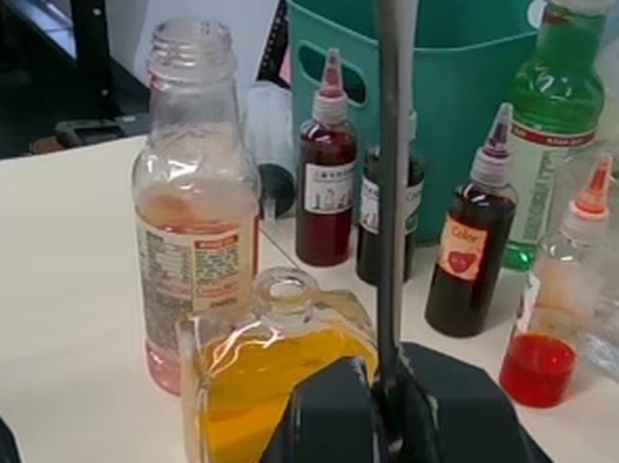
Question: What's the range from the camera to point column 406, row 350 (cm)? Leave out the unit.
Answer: 8.8

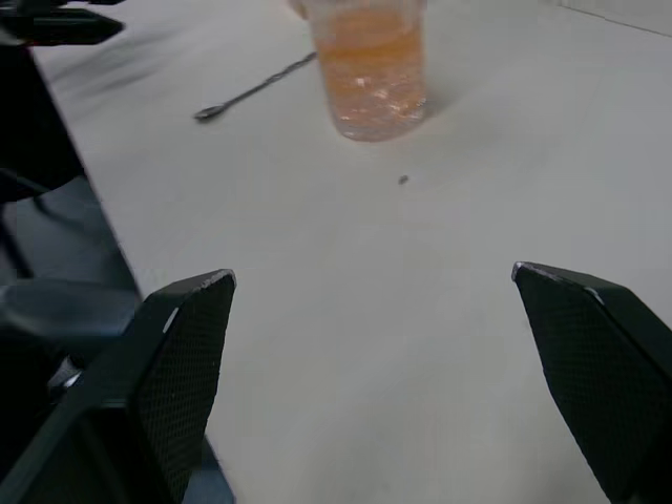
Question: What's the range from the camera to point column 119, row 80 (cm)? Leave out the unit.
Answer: 41.9

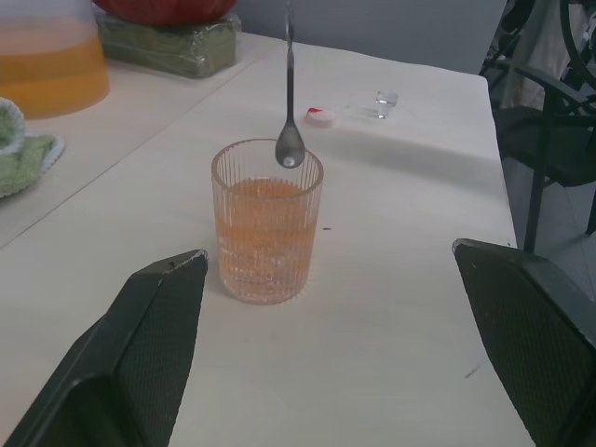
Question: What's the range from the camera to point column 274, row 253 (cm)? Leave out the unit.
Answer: 22.3

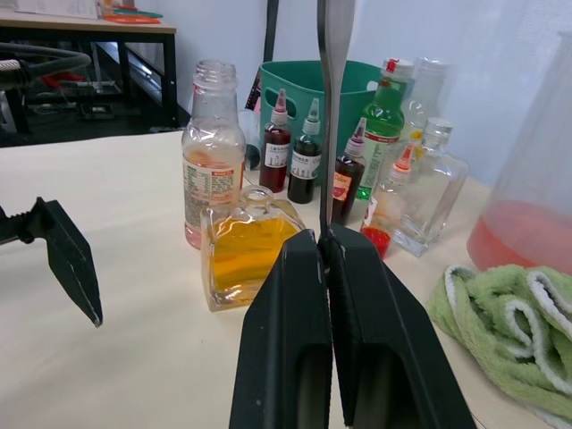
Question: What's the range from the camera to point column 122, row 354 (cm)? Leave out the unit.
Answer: 28.1

